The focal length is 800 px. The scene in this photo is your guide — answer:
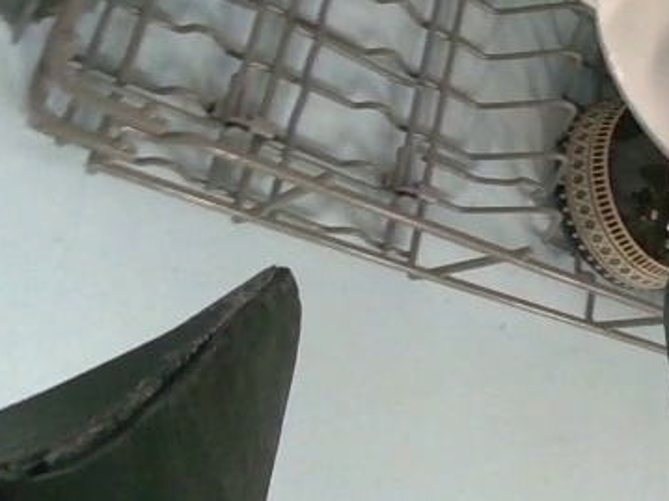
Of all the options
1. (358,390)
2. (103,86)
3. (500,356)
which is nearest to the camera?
(103,86)

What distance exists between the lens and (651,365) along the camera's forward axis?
44.6 centimetres

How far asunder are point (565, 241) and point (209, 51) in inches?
8.25

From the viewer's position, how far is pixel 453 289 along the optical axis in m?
0.393

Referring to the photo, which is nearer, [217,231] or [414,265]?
[217,231]

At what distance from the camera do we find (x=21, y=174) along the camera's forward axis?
31.7cm

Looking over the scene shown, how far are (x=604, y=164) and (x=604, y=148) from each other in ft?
0.034

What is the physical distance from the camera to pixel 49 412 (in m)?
0.093

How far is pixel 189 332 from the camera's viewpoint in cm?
11.7

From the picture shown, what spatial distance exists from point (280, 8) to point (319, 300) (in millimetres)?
132

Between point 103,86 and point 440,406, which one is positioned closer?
point 103,86

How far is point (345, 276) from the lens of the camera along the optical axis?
0.368 meters

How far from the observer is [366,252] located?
1.207 ft

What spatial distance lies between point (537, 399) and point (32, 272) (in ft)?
0.791

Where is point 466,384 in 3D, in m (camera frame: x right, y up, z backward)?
(0.065, -0.065, -0.390)

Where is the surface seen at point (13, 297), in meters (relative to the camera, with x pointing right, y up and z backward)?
(-0.111, -0.016, -0.312)

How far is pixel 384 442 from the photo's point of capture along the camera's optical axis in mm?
368

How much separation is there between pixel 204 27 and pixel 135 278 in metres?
0.107

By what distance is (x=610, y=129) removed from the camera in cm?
40.0

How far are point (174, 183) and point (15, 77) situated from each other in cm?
6.8

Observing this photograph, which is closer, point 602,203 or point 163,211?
point 163,211

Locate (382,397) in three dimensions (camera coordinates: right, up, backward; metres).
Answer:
(0.023, -0.066, -0.370)

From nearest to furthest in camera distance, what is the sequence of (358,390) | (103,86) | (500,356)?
(103,86) < (358,390) < (500,356)
